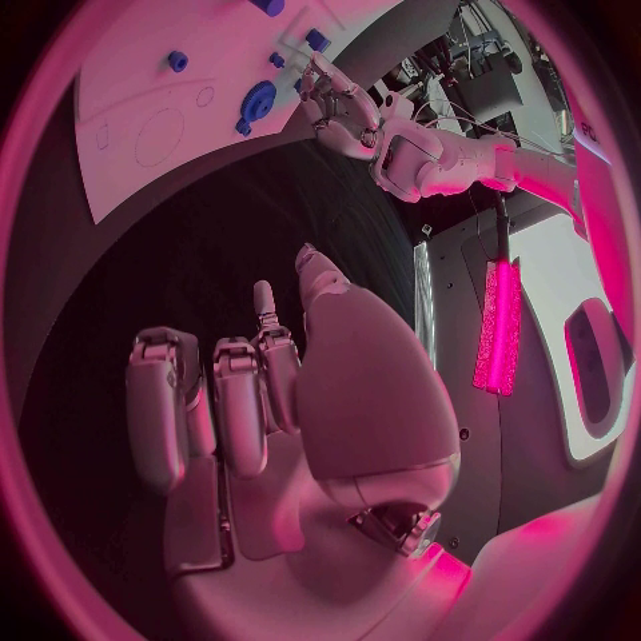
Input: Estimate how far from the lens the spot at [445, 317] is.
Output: roughly 1.72 m
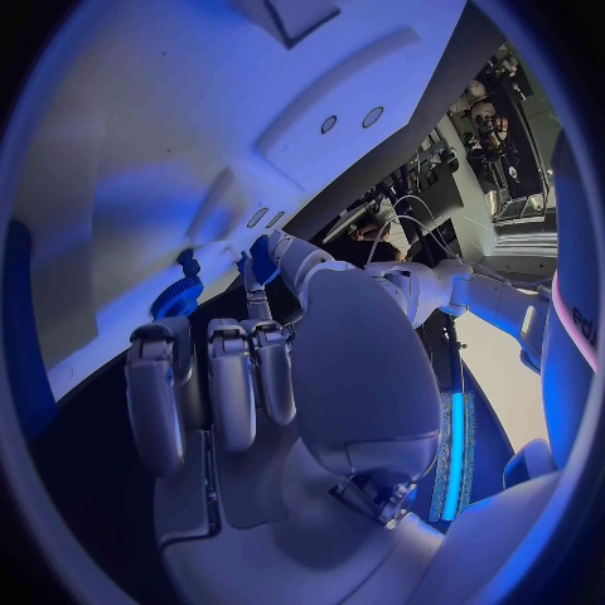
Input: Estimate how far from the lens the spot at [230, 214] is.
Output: roughly 0.11 m
